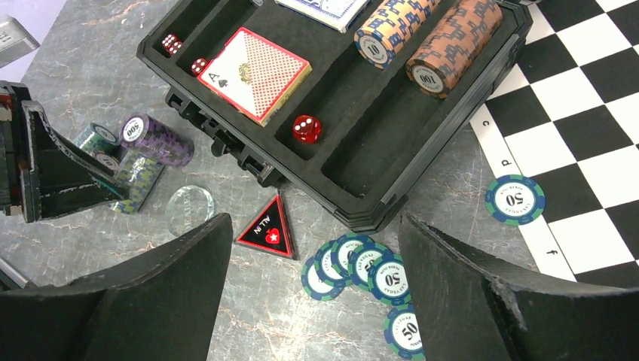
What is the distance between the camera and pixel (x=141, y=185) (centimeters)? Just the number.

36.0

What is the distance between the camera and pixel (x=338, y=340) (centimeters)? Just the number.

26.5

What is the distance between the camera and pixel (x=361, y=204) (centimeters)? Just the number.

22.5

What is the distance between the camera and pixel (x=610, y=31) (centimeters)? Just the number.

25.9

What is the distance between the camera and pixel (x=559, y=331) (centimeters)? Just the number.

5.3

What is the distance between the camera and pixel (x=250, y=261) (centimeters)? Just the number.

31.2

